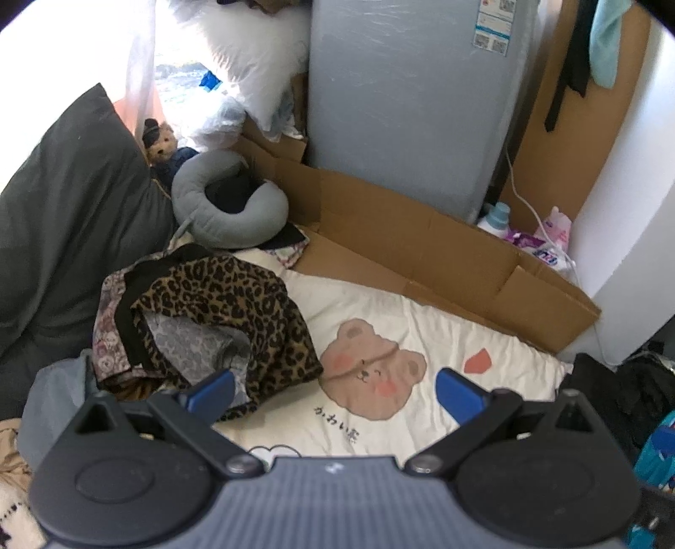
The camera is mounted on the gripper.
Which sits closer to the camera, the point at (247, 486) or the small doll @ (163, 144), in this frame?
point at (247, 486)
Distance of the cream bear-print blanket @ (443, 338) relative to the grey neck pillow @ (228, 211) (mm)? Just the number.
591
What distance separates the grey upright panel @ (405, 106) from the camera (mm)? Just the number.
517
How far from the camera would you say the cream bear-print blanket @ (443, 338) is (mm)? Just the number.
694
